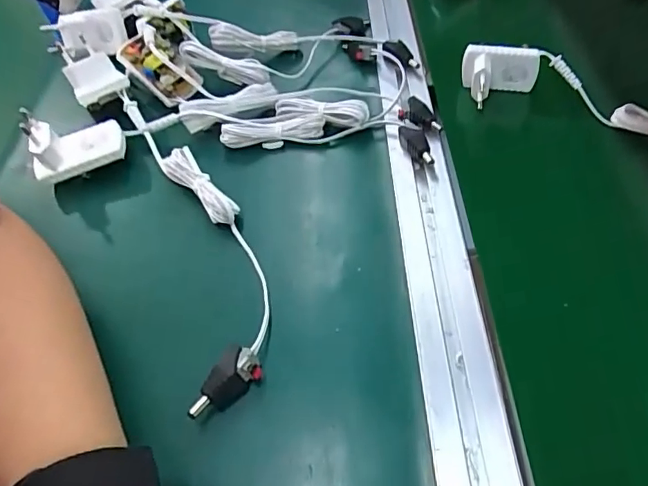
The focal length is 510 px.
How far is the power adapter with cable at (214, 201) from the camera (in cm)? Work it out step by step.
Edges: (24, 107), (218, 409)
True size ≈ 22.4 cm
Size in pixels = √((218 − 24)² + (409 − 107)²) = 359 px
Depth = focal length × true size / size in pixels = 510 × 22.4 / 359 = 31.8 cm
